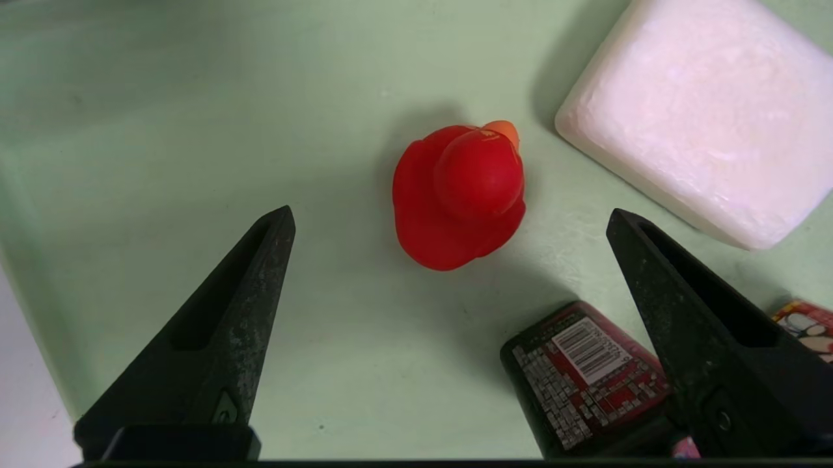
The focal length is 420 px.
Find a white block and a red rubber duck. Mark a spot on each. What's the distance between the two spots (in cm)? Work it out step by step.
White block: pixel (698, 106), depth ≈ 12.9 cm
Red rubber duck: pixel (458, 176), depth ≈ 11.9 cm
Gap across the image ≈ 7.9 cm
Depth gap = 12.9 - 11.9 = 1.0 cm
Distance = sqrt(gap across the image^2 + depth gap^2) = sqrt(7.9^2 + 1.0^2) = 8.0 cm
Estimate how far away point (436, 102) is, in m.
0.154
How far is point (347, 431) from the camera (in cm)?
17.8
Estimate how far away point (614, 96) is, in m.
0.128
